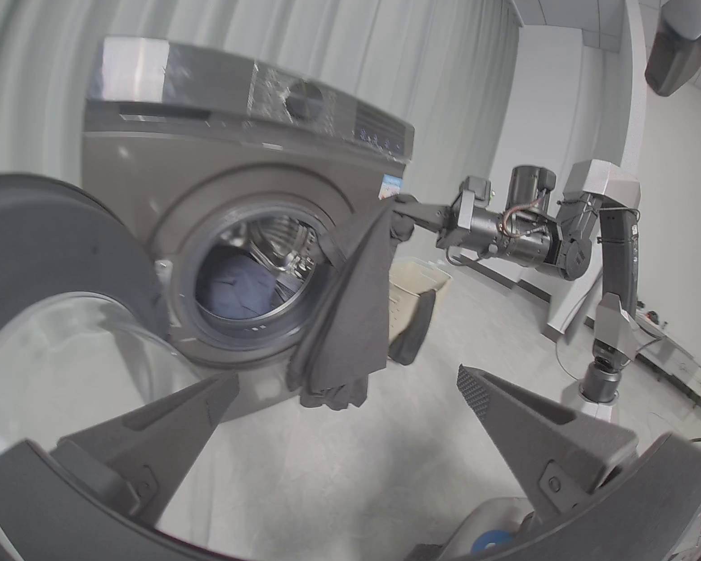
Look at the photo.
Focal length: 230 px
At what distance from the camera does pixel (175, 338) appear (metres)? 0.369 metres
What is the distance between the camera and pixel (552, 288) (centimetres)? 207.7 centimetres
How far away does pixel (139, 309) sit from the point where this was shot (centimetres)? 21.5 centimetres
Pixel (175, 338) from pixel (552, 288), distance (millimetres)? 3041 millimetres
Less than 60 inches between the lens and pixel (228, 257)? Yes
